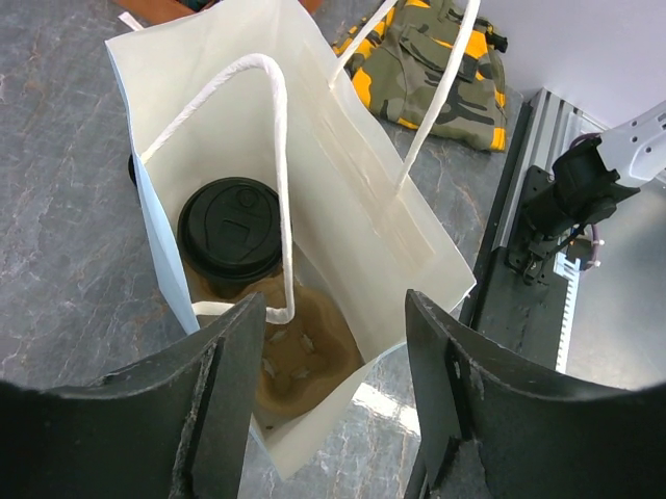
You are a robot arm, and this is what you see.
depth to the black lid:
30.4 cm
lateral correction for the black lid:
left
